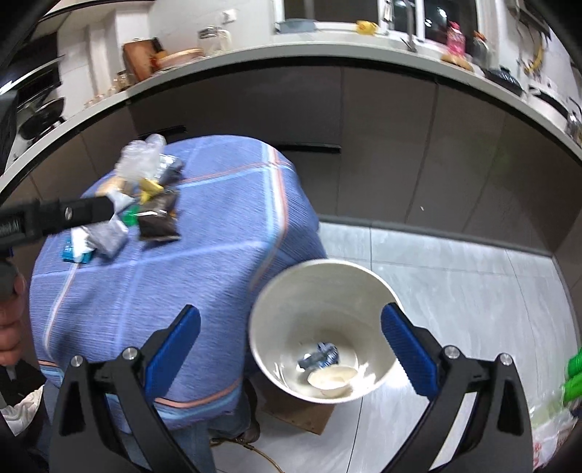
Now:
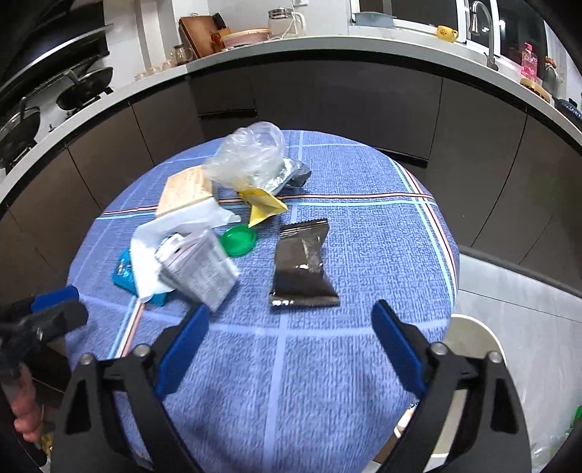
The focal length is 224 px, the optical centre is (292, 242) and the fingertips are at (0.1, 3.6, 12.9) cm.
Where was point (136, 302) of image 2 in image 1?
[74, 266]
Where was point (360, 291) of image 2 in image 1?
[197, 230]
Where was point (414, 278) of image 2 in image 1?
[239, 217]
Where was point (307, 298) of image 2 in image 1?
[159, 237]
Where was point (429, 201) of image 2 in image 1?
[281, 166]
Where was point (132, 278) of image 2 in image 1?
[72, 250]
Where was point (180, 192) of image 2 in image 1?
[103, 192]
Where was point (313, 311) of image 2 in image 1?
[164, 246]
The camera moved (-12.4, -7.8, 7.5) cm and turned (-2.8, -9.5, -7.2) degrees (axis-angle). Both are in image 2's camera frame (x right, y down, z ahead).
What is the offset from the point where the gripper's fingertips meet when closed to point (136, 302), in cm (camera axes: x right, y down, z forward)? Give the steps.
Same point in image 1: (74, 266)
Lens distortion: too large to triangulate
Estimated depth ~ 18.8 cm
Right of the camera ~ -16.4 cm
Down from the camera ~ 6.4 cm
Offset = (right, down, depth) - fingertips = (-16.4, 6.4, 18.8) - (0.1, 3.6, 12.9) = (-16.5, 2.8, 5.9) cm
Would the fingertips close on that exact spot? no
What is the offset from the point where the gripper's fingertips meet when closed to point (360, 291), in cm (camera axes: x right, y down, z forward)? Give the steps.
Same point in image 1: (197, 230)
Lens distortion: too large to triangulate
Estimated depth ~ 17.9 cm
Right of the camera ~ 5.7 cm
Down from the camera ~ 4.2 cm
Offset = (right, down, depth) - fingertips = (5.7, 4.2, 17.9) - (0.1, 3.6, 12.9) = (5.6, 0.6, 5.0) cm
Would the fingertips close on that exact spot? no
